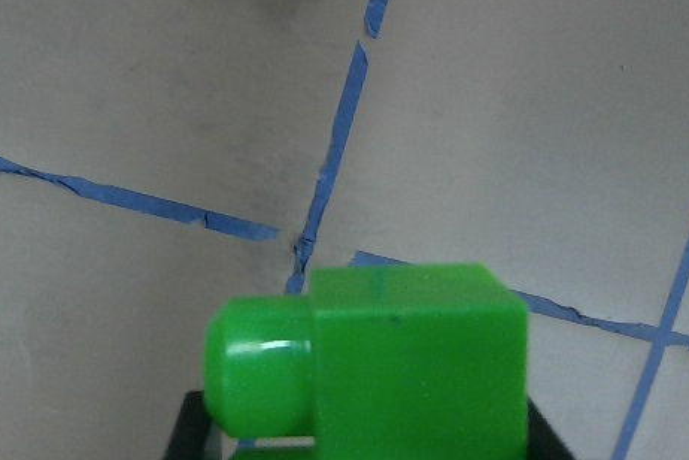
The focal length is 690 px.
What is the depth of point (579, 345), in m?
0.429
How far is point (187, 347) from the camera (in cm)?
38.4
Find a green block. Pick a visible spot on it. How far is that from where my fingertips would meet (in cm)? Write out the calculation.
Where the fingertips would meet: pixel (353, 423), depth: about 16.0 cm
Green block: pixel (397, 366), depth: about 11.7 cm
Ahead = object depth - fingertip depth = 11.7 - 16.0 = -4.3 cm
Right of the fingertips: about 0.4 cm
Down from the fingertips: about -2.5 cm
Distance = sqrt(ahead^2 + right^2 + down^2) = sqrt((-4.3)^2 + 0.4^2 + (-2.5)^2) = 5.0 cm
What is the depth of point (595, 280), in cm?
42.3
